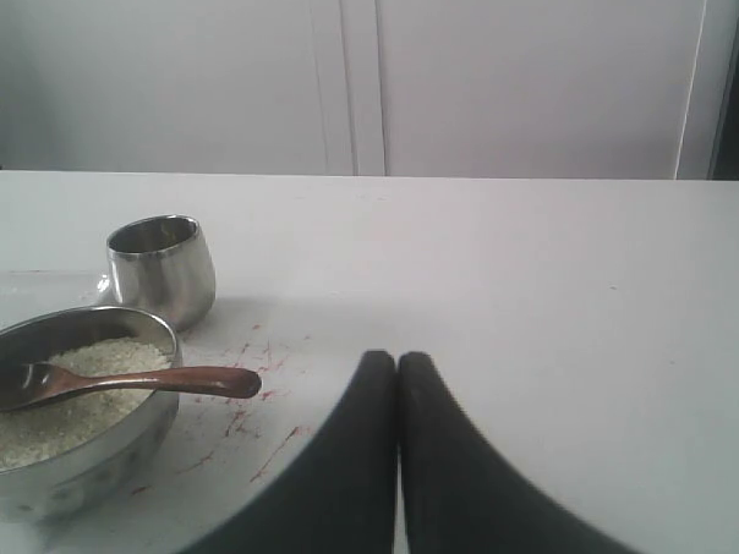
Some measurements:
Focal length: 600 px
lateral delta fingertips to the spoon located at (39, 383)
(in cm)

Close to 20.5 cm to the left.

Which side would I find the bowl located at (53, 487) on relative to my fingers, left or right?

Left, judging by the image.

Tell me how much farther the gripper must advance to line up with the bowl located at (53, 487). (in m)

0.133 m in the pointing direction.

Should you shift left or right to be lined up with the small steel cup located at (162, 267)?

Left, as far as I can tell.

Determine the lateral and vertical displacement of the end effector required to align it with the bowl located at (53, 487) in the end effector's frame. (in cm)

The gripper should go 16.1 cm to the left and 14.6 cm down.

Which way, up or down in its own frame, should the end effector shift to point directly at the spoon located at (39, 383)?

You'd move down.

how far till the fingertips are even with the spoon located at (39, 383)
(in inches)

Roughly 8.2 in.

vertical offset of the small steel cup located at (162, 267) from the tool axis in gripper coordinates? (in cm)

You'd move 11.0 cm down.

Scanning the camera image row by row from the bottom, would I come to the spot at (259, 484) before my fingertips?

Yes.

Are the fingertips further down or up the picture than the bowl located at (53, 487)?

In the picture, the fingertips appear further up.

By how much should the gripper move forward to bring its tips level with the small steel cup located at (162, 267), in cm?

About 31.6 cm.

